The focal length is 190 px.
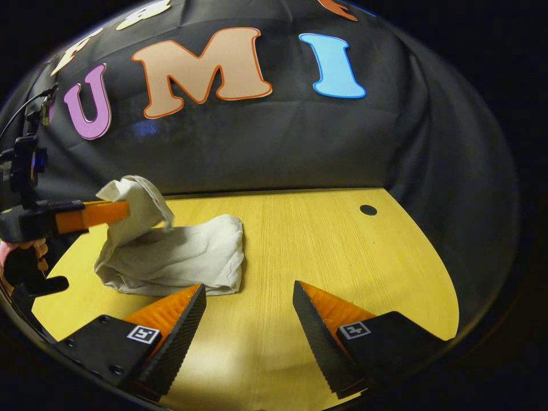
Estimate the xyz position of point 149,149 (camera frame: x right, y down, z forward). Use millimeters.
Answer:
(-397, -216, 472)

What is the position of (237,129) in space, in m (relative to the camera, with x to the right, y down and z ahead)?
(-0.096, -0.246, 0.472)

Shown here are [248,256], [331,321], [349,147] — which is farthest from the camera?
[349,147]

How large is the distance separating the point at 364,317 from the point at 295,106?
1.724 feet

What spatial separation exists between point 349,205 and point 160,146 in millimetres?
630

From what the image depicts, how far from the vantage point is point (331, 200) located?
564 millimetres

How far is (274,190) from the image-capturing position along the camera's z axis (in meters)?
0.639

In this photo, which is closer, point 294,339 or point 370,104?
point 294,339

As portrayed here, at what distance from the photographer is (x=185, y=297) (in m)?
0.112

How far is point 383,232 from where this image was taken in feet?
1.367

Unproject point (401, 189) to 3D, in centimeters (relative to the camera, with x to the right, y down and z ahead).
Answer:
(50.0, -7.1, 58.3)

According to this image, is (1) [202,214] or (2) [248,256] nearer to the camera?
(2) [248,256]

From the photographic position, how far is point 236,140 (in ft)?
1.620

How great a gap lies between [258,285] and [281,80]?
1.846 feet

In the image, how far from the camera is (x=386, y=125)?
1.507 ft

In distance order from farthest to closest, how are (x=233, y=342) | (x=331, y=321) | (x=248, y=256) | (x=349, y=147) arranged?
(x=349, y=147) → (x=248, y=256) → (x=233, y=342) → (x=331, y=321)

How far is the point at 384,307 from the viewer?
0.238 meters

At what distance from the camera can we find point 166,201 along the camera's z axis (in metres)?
0.629

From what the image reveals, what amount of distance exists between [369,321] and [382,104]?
2.057ft

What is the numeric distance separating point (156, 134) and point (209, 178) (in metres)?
0.248

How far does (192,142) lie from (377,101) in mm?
597

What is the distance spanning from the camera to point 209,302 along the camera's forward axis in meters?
0.272
